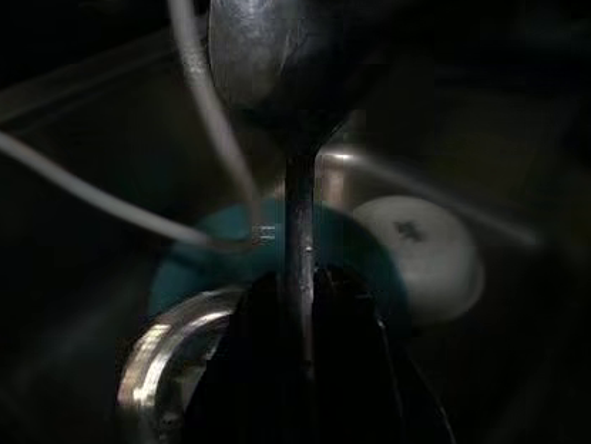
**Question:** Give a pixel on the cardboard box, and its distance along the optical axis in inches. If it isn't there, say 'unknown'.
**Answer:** unknown

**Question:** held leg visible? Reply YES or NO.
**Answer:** NO

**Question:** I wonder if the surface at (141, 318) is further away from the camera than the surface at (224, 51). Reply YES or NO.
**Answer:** YES

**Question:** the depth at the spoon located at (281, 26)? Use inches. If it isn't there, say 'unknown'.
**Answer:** 4.6

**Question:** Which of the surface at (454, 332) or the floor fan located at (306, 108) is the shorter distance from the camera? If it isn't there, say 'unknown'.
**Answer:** unknown

